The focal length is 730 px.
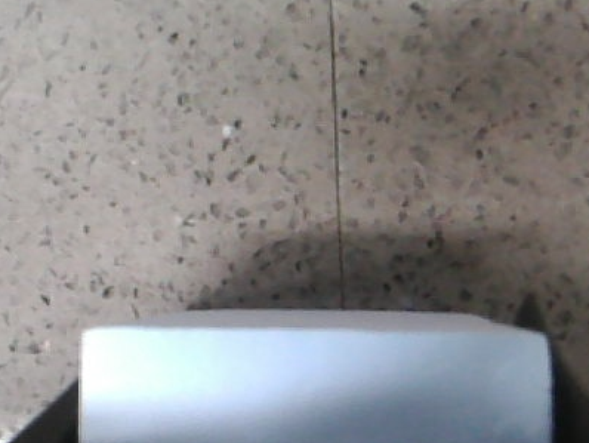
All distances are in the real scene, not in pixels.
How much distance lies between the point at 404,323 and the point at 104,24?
3.75 inches

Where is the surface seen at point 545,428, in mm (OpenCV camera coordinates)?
(30, 25, 89)

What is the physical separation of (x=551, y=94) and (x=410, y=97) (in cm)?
2.9

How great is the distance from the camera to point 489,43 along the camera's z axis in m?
0.154

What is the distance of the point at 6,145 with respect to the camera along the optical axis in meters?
0.156

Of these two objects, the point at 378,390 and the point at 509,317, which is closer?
the point at 378,390

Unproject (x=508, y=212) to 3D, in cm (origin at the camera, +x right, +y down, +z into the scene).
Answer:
(4.4, -0.2, 15.1)

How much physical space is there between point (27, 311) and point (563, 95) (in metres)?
0.120

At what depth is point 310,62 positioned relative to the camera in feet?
0.509

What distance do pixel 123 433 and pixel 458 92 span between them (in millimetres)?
100

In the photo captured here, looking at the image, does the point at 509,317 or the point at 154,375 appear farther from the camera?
the point at 509,317

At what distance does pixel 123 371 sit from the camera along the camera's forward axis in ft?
0.299

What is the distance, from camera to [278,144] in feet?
0.505

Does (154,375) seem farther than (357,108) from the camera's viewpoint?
No

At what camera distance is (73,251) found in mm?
153

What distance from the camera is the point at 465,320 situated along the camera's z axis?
0.401ft

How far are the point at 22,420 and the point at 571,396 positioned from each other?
0.108m

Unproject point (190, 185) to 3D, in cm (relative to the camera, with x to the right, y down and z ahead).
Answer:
(-2.2, -0.8, 15.4)

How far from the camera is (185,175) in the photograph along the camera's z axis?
154mm

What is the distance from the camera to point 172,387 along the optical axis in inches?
3.57

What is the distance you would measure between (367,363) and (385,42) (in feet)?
0.281
